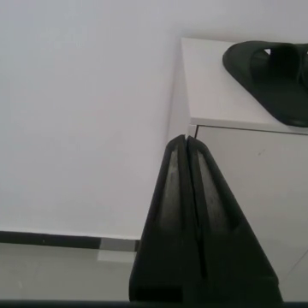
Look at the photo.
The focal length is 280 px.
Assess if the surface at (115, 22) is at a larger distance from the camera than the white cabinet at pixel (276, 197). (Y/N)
Y
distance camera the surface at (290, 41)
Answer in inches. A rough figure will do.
15 in
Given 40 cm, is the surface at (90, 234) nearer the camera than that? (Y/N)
N
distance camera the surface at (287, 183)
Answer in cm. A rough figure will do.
26 cm
